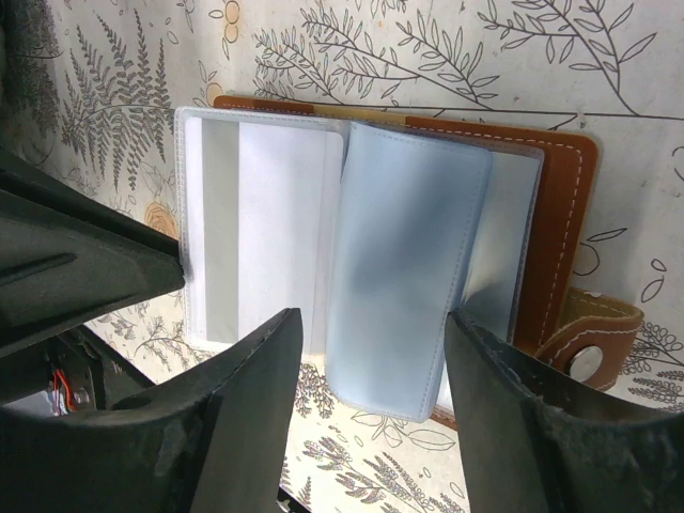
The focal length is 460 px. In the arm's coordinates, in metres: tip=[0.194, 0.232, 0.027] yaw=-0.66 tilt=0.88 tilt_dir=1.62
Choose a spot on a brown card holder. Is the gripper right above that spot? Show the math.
Brown card holder: pixel (572, 320)
Where the gripper would land: (392, 308)
Error right in the picture ≈ 0.055 m
Error up in the picture ≈ 0.006 m (as if seen from straight overhead; perspective puts the point's pixel below the landing spot)
Picture right, in the arm's axes = (cos(yaw), sin(yaw)) = (cos(-0.66), sin(-0.66)) = (0.790, -0.613)
Picture up, in the arm's axes = (-sin(yaw), cos(yaw)) = (0.613, 0.790)
Move = error right × picture right + error up × picture up = 0.055 × (0.790, -0.613) + 0.006 × (0.613, 0.790) = (0.047, -0.029) m
Target = tip + move = (0.194, 0.232) + (0.047, -0.029) = (0.241, 0.203) m
Distance to move = √(0.047² + (-0.029)²) = 0.055 m
Lined up (within 0.02 m)? 0.055 ≥ 0.02, so no
